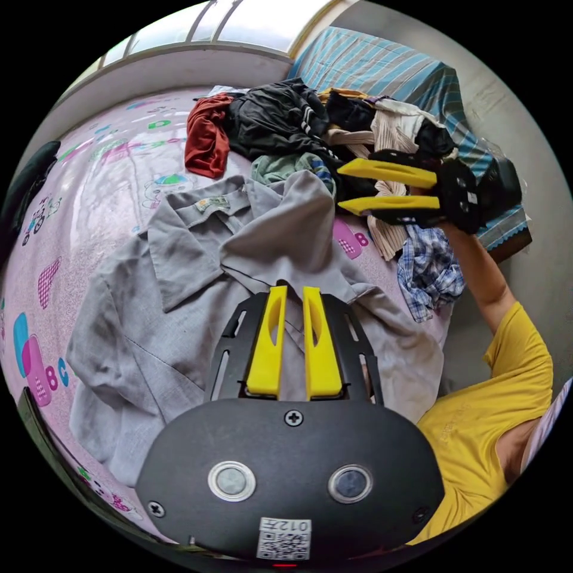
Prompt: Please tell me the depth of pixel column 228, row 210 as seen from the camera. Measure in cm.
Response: approx. 32 centimetres

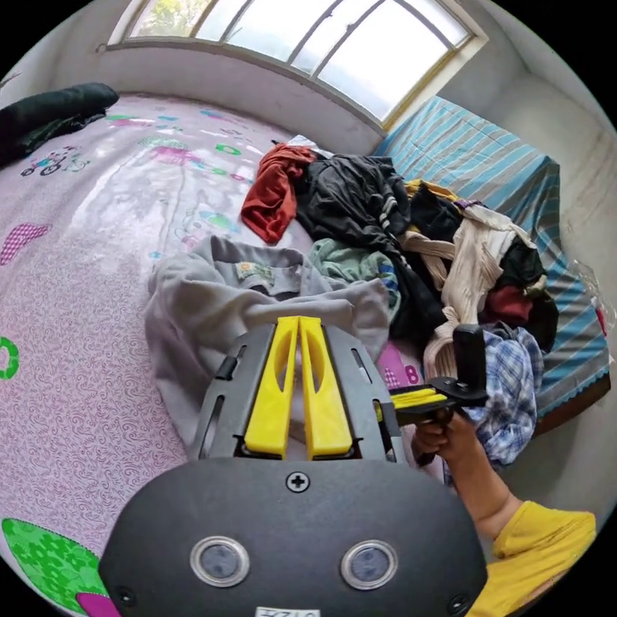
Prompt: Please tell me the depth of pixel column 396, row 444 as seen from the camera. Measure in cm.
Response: approx. 6 centimetres

